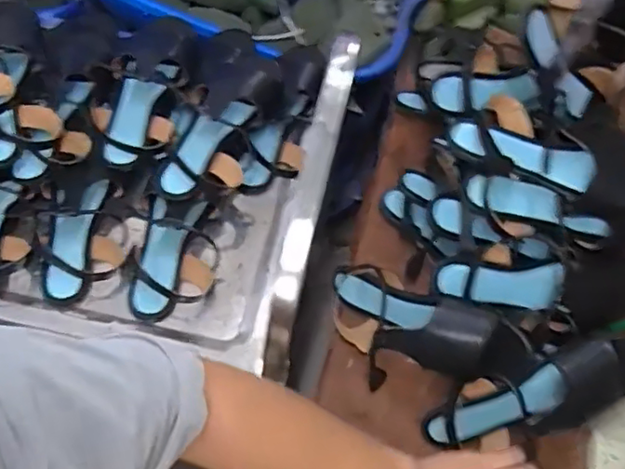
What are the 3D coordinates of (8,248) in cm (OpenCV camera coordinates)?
(-34.8, 1.7, 69.0)

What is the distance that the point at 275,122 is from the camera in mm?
789

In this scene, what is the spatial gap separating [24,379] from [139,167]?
46.4 cm

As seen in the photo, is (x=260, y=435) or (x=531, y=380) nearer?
(x=260, y=435)

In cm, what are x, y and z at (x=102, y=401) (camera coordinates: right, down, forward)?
(-11.5, 9.2, 33.2)

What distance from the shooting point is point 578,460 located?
2.171 ft

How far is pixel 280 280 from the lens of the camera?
60.9 cm

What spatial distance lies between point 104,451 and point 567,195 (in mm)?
511

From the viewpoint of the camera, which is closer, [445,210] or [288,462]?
[288,462]

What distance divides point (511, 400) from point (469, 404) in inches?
1.75

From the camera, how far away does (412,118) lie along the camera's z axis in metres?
0.880

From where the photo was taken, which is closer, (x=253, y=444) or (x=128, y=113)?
(x=253, y=444)

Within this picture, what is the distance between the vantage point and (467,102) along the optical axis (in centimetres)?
74.0

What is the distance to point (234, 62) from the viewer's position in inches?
30.64

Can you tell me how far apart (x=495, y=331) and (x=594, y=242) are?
6.38 inches

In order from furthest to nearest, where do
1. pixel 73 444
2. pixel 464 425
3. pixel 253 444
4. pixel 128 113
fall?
1. pixel 128 113
2. pixel 464 425
3. pixel 253 444
4. pixel 73 444

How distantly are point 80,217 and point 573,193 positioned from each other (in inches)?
20.92

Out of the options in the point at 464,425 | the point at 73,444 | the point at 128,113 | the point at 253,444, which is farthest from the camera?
the point at 128,113

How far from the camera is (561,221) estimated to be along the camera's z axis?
0.666 metres

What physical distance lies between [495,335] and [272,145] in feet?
1.206

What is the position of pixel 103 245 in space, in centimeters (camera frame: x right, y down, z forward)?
(-24.6, 1.3, 71.3)

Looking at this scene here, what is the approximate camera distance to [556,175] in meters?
0.625

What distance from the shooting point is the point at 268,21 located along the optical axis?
3.263 ft
